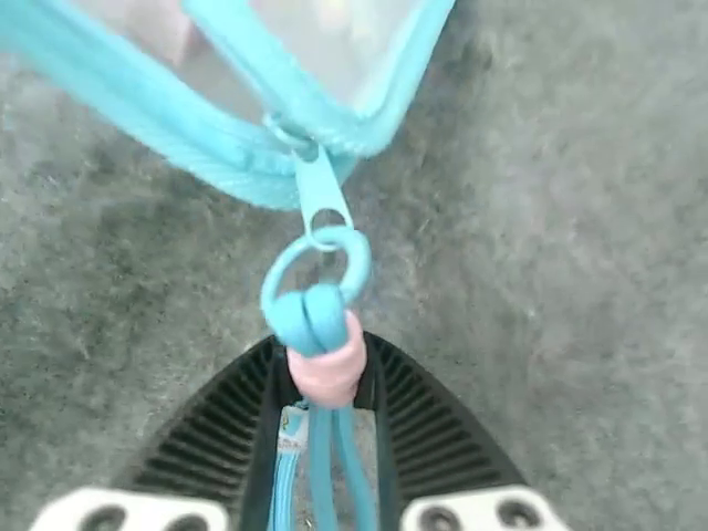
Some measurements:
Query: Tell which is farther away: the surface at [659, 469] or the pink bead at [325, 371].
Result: surface at [659, 469]
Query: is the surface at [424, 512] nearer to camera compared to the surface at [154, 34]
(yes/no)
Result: yes
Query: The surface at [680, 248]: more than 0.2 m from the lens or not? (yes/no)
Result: yes
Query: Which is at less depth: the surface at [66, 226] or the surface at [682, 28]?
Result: surface at [66, 226]
